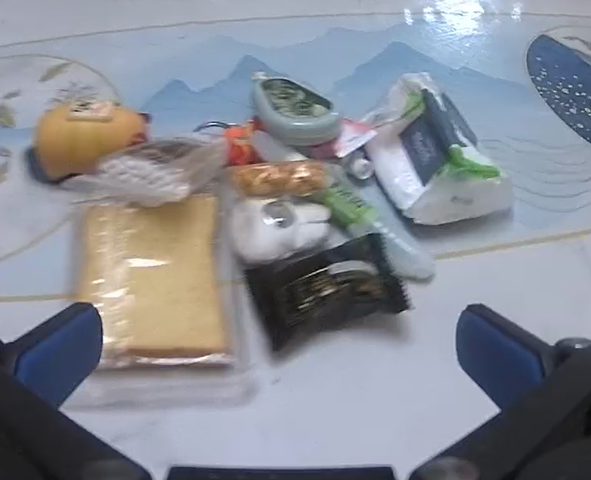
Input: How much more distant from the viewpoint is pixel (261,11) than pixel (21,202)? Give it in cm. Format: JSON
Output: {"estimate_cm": 16.4}
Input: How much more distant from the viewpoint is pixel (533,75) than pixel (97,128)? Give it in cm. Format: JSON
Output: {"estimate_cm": 13.0}
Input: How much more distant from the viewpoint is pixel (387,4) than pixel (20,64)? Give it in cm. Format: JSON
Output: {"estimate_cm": 8.1}
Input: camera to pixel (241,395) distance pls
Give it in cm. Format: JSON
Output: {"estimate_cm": 27.8}
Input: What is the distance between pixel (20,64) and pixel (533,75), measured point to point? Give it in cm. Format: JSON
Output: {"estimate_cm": 46.3}
